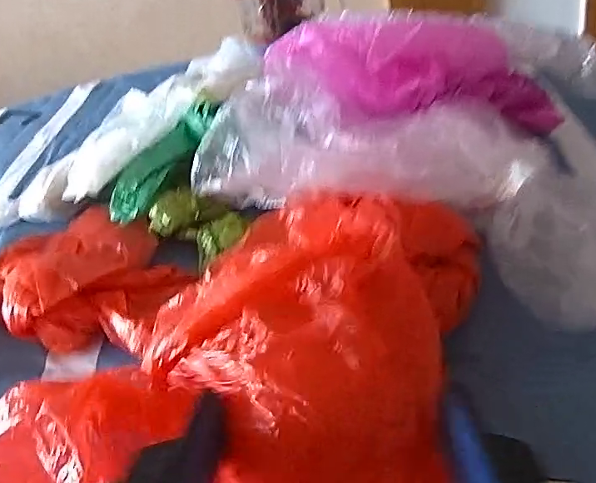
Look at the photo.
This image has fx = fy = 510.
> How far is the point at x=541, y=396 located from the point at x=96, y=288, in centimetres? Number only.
17.8
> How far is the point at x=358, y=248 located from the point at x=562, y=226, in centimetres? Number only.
9.1
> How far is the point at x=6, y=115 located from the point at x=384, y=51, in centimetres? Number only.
47.0
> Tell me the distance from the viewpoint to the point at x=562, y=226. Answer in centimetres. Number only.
17.6
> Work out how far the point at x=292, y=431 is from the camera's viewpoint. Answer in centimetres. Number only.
10.3
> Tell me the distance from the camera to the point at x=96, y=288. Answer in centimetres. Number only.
20.5
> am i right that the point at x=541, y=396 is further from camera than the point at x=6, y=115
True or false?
false
